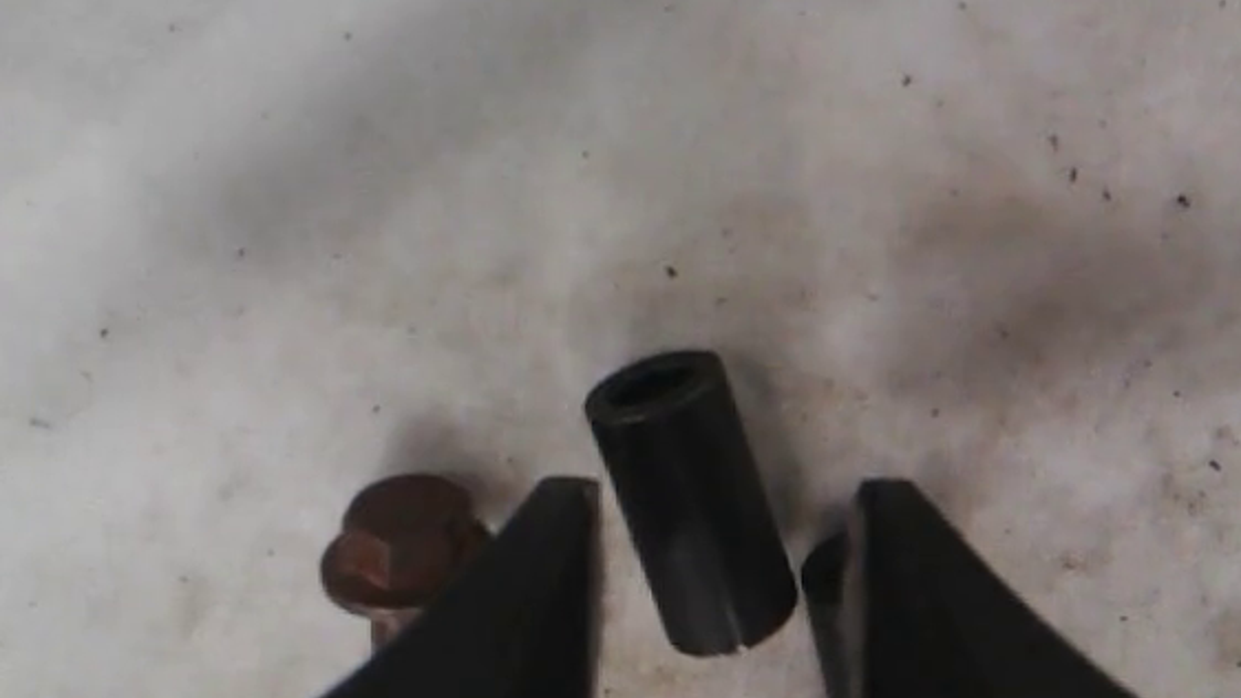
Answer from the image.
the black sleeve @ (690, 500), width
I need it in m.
0.017 m.
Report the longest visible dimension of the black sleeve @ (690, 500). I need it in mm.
37 mm.
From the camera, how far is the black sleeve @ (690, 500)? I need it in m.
0.129 m.
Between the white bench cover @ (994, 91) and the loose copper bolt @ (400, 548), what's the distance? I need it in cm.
9.0 cm.
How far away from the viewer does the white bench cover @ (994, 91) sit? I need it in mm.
135 mm.
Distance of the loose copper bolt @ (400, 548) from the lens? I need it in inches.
5.1 in.
